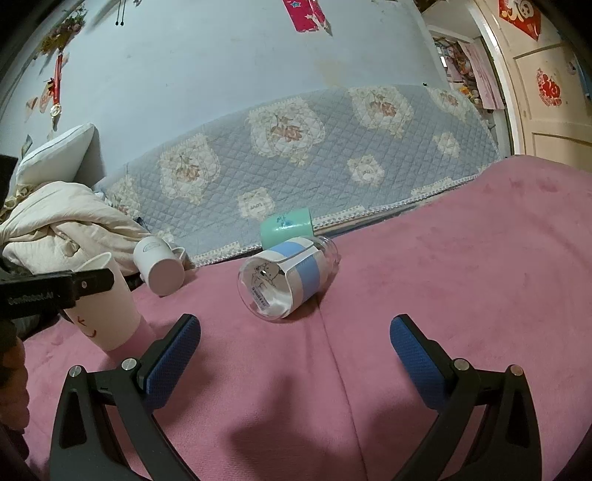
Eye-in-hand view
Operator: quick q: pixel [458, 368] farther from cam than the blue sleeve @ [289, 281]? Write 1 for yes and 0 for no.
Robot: 0
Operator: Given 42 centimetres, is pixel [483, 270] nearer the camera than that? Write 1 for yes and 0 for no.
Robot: 1
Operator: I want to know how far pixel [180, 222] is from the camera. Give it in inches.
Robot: Maybe 22.2 inches.
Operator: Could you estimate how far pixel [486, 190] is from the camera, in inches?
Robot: About 14.6 inches from the camera.
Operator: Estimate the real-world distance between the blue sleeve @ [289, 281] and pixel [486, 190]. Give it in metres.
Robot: roughly 0.493 metres
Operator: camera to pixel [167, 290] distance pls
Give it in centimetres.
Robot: Depth: 34.6 centimetres.
